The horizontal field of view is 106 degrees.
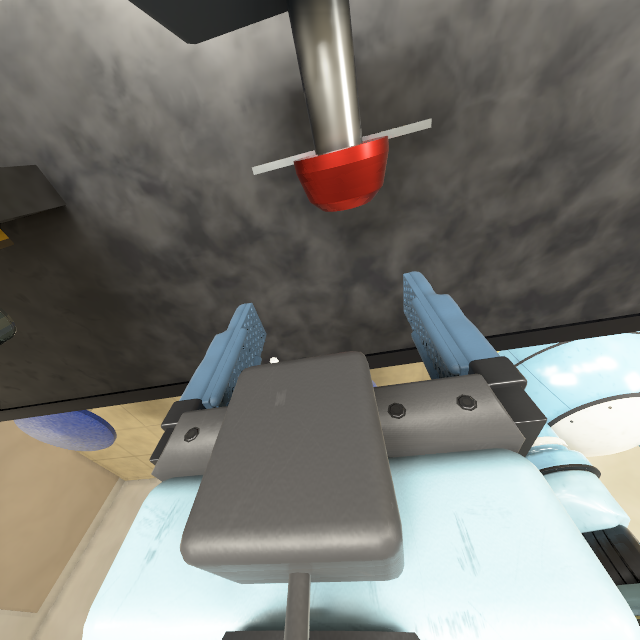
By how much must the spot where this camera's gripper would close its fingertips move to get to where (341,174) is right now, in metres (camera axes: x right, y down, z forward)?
(0.005, -0.062, -0.040)

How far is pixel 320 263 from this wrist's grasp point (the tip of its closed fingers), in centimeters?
14.3

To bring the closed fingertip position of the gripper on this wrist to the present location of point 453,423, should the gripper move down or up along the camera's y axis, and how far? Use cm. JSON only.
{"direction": "down", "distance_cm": 3.4}

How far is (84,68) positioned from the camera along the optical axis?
0.631 ft

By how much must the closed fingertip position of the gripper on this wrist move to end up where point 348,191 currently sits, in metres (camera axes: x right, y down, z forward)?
(0.009, -0.057, -0.034)

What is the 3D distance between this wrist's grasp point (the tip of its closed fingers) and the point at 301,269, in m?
0.15

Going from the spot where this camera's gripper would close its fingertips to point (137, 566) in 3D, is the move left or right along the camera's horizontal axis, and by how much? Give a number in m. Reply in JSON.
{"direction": "left", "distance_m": 0.043}

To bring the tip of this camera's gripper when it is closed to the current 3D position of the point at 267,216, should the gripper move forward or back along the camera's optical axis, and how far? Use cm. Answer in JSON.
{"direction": "forward", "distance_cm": 9.9}

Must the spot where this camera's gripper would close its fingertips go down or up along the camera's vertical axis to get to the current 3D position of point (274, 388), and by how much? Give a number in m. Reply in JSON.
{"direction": "down", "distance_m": 0.023}

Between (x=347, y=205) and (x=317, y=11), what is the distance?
7.2cm

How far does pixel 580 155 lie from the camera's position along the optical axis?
0.731 feet

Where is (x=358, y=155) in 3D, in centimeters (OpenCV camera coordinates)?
(1.8, -7.7, 11.3)

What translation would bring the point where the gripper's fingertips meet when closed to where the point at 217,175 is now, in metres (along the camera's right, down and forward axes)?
(-0.106, -0.132, 0.077)

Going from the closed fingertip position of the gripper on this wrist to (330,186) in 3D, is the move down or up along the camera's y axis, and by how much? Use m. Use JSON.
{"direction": "up", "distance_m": 0.059}

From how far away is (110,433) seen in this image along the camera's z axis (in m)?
1.23

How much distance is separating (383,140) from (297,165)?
1.74 inches

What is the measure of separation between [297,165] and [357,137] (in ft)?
0.11

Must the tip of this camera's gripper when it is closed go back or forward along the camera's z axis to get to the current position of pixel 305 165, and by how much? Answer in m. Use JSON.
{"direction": "back", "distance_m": 0.036}

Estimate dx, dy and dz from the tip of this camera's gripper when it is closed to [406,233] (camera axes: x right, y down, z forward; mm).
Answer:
(90, -87, 108)

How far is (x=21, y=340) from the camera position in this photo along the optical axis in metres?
0.37
